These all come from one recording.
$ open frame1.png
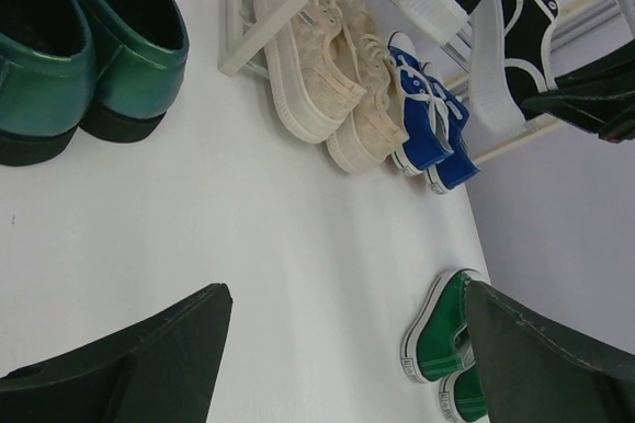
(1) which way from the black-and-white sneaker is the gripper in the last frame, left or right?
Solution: left
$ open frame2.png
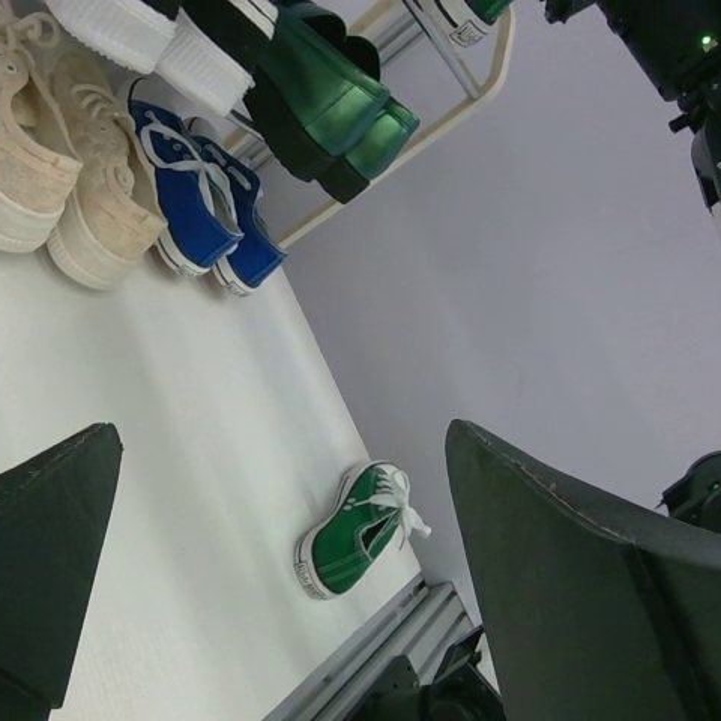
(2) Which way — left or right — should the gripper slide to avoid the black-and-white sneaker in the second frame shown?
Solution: right
